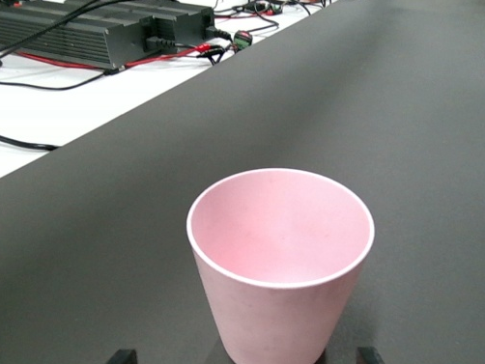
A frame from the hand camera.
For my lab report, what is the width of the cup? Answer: 2.7in
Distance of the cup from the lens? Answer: 8.3in
